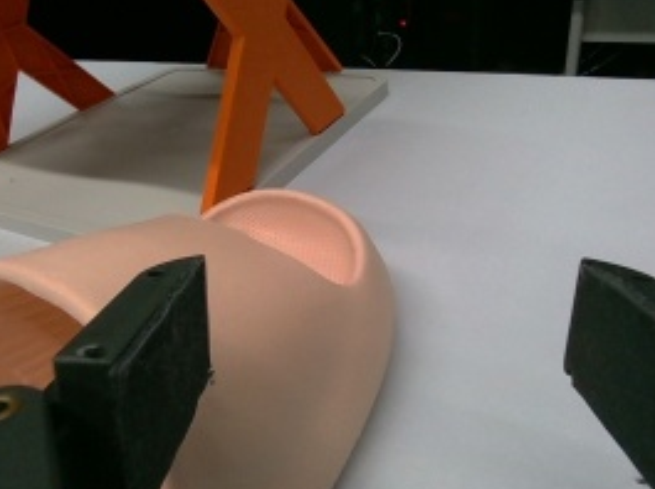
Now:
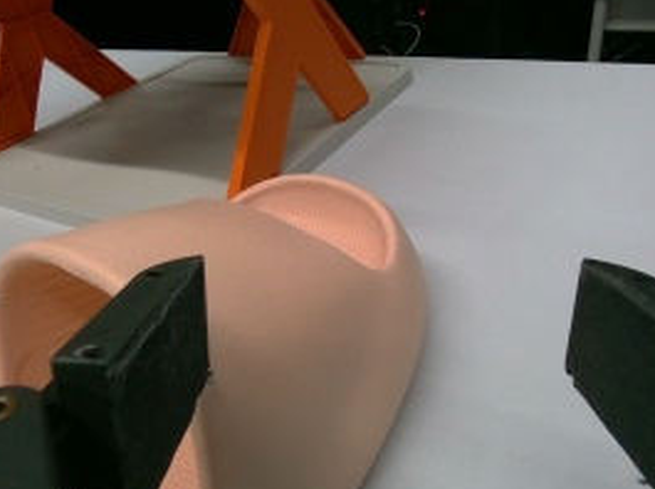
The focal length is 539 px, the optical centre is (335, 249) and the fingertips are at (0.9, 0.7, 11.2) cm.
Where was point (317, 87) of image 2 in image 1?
[291, 101]
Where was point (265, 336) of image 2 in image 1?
[242, 347]
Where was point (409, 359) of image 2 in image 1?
[378, 368]
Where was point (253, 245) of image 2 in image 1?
[224, 261]
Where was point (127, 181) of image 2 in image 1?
[101, 195]
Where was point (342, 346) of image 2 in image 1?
[308, 361]
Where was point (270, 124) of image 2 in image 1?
[244, 138]
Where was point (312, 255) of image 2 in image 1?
[282, 270]
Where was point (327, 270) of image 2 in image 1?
[293, 286]
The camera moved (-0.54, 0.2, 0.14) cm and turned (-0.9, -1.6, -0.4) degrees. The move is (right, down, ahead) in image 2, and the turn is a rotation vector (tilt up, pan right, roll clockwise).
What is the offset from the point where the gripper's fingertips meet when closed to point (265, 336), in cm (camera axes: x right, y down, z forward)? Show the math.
In image 1: (242, 347)
Lens distortion: small
Corrected for the turn = (242, 347) rotated by (0.9, 1.6, 0.4) degrees = (257, 337)
Disparity in x = 257 - 265 = -8 px, too small to triangulate
Estimated depth: about 12.6 cm
Right of the camera = (x - centre x) * depth / focal length = (265 - 335) * 12.6 / 539 = -1.6 cm
Down from the camera = (y - centre y) * depth / focal length = (336 - 249) * 12.6 / 539 = 2.0 cm
Offset = (right, down, depth) - fingertips = (-1.6, 2.0, 12.6) - (0.9, 0.7, 11.2) = (-2.5, 1.3, 1.4) cm
Is that point where the fingertips would close? maybe
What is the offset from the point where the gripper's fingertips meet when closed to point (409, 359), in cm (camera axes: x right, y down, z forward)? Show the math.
In image 1: (378, 368)
Lens distortion: small
Corrected for the turn = (378, 368) rotated by (0.9, 1.6, 0.4) degrees = (392, 360)
Disparity in x = 392 - 409 = -17 px
Pixels from centre = 392 - 335 = 57 px
Depth = (focal length * move right - pixels from centre * move ahead) / disparity = (539 * (-0.54) - 57 * 0.14) / (-17) = (-291.06 - 7.98) / (-17) = -299.04 / (-17) = 17.6 cm
Right of the camera = (x - centre x) * depth / focal length = (409 - 335) * 17.6 / 539 = 2.4 cm
Down from the camera = (y - centre y) * depth / focal length = (359 - 249) * 17.6 / 539 = 3.6 cm
Offset = (right, down, depth) - fingertips = (2.4, 3.6, 17.6) - (0.9, 0.7, 11.2) = (1.5, 2.9, 6.4) cm
Is that point where the fingertips would close? no
